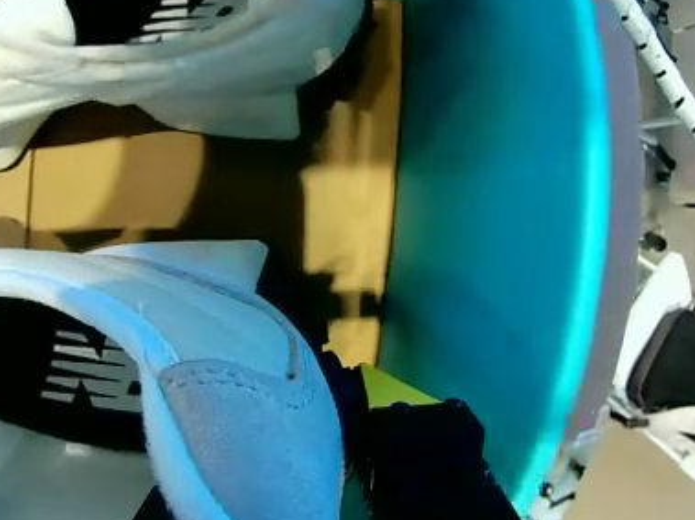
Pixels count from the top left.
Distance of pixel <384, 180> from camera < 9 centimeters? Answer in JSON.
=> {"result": false}
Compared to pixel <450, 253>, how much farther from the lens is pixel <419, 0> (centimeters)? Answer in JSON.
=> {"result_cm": 2.5}
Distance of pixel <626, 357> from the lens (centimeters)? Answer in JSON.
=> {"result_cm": 77.9}
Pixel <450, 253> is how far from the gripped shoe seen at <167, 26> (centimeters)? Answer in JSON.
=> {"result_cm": 15.1}
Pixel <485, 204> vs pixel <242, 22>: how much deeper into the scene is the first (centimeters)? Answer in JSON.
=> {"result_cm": 3.0}
